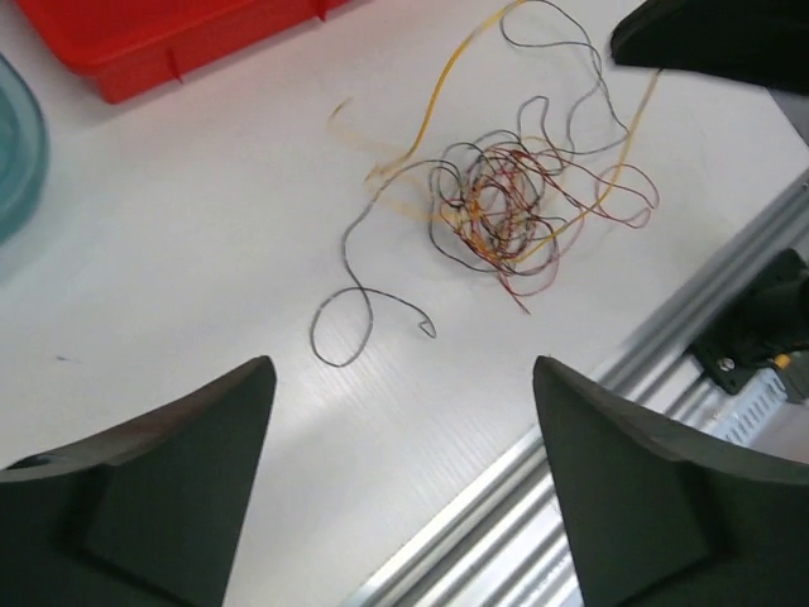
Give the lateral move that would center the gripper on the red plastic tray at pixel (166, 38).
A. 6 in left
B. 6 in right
A
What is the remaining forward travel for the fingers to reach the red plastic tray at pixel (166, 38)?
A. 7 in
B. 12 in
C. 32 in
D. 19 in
B
